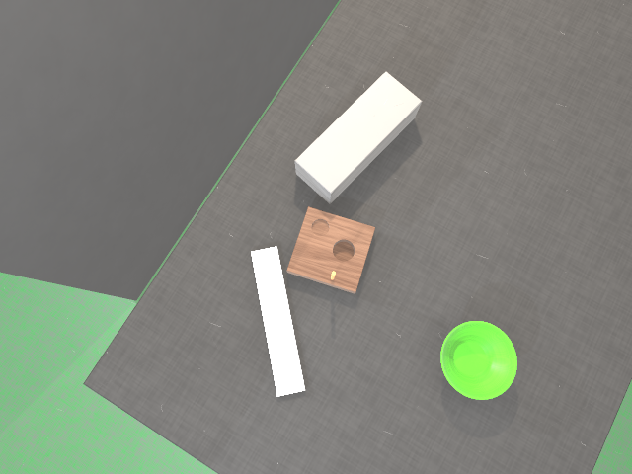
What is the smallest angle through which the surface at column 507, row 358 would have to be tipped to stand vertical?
34 degrees
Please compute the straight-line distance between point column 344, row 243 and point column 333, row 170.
91 millimeters
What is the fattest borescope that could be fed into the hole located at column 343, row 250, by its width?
27 millimeters
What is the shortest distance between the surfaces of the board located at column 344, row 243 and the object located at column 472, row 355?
112 millimeters
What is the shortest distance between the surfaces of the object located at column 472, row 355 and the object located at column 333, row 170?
207 millimeters
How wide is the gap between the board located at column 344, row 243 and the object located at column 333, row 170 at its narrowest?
15 millimeters
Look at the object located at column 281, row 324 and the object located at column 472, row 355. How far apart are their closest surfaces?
156 millimeters
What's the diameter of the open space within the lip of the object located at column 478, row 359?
81 millimeters
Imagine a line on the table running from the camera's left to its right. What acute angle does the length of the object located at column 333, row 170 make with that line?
46 degrees
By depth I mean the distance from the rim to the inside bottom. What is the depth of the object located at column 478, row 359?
30 millimeters
